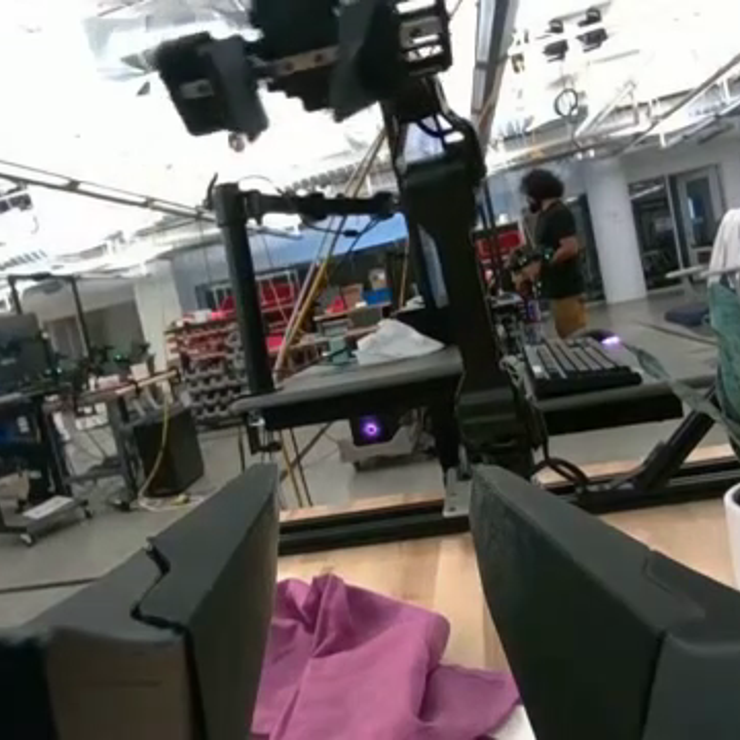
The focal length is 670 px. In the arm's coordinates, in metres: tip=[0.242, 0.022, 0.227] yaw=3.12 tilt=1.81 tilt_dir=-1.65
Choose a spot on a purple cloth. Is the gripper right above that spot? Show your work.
Purple cloth: pixel (358, 681)
Spot straight below the gripper: below the picture
Gap right in the picture ≈ -0.033 m
Gap up in the picture ≈ 0.333 m
Picture right, in the arm's axes = (cos(yaw), sin(yaw)) = (cos(3.12), sin(3.12)) = (-1.000, 0.022)
Picture up, in the arm's axes = (-sin(yaw), cos(yaw)) = (-0.022, -1.000)
Move = gap right × picture right + gap up × picture up = -0.033 × (-1.000, 0.022) + 0.333 × (-0.022, -1.000) = (0.026, -0.334) m
Target = tip + move = (0.242, 0.022) + (0.026, -0.334) = (0.268, -0.312) m
Length of the move = √(0.026² + (-0.334)²) = 0.335 m
Lined up (within 0.02 m)? 0.335 ≥ 0.02, so no
